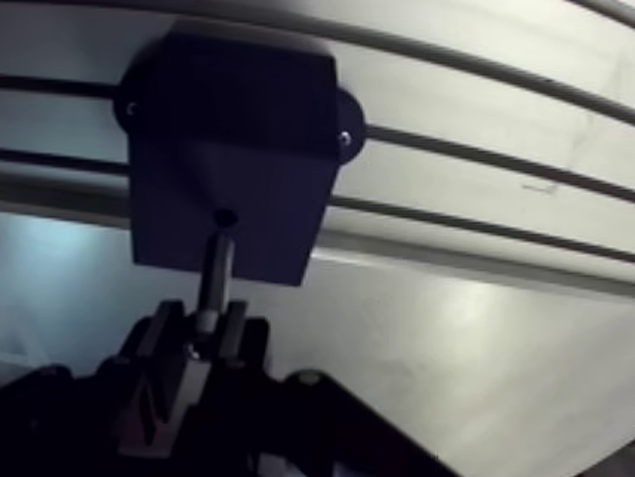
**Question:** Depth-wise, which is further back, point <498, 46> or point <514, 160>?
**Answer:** Point <514, 160>.

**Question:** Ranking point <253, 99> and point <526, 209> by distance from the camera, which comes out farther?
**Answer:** Point <526, 209>.

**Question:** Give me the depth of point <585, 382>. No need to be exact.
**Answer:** 45 cm.

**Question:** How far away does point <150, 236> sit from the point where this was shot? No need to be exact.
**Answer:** 22 cm.

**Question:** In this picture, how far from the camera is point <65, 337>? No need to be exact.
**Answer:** 39 cm.

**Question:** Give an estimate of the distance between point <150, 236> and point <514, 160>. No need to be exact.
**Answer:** 19 cm.

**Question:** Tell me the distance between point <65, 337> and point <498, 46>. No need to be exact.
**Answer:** 35 cm.

